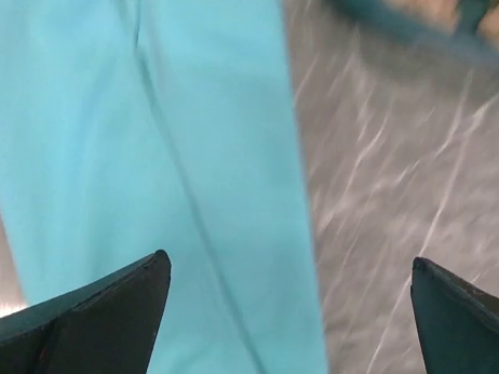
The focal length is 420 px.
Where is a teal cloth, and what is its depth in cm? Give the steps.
Location: (125, 79)
Endpoints: (7, 229), (304, 192)
Size in pixels = sqrt((304 - 7)**2 + (229 - 192)**2) = 299 px
True size ~ 21.3 cm
Depth = focal length * true size / size in pixels = 420 * 21.3 / 299 = 29.9 cm
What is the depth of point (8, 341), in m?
0.073
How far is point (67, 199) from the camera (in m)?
0.287
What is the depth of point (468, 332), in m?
0.096
